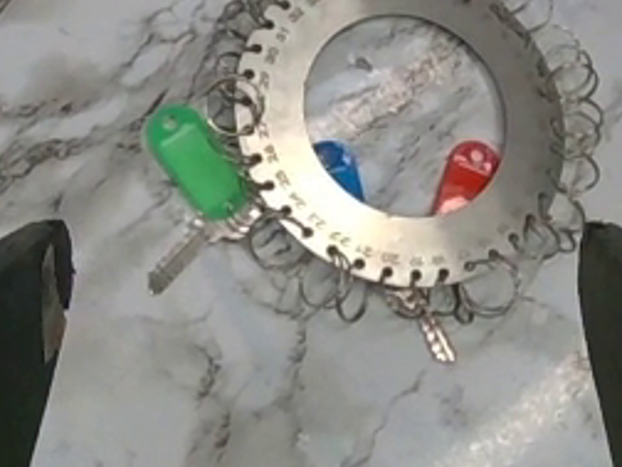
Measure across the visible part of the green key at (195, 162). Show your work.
Real size ≈ 4.9 cm
Endpoints: (159, 108), (230, 215)
Apparent size = √((230 - 159)² + (215 - 108)²) = 128 px
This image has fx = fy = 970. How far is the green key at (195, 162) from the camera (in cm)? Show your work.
Depth = focal length × real size / apparent size = 970 × 4.9 / 128 = 37.1 cm
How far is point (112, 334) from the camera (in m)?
0.35
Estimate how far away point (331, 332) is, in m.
0.37
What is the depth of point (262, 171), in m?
0.36
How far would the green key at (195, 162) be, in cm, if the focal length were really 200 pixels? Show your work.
Depth = focal length × real size / apparent size = 200 × 4.9 / 128 = 7.7 cm
